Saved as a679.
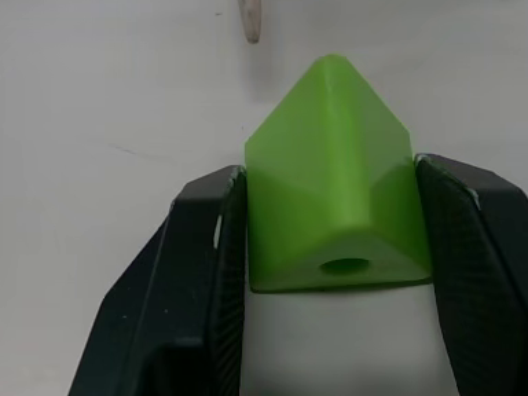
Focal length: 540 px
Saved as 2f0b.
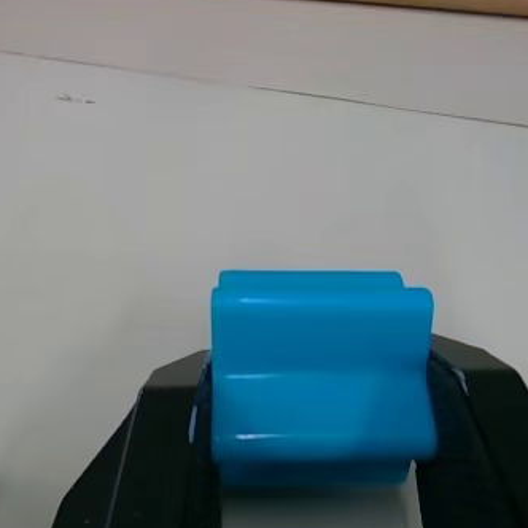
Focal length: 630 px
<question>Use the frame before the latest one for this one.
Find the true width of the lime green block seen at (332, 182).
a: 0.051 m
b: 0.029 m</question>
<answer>b: 0.029 m</answer>
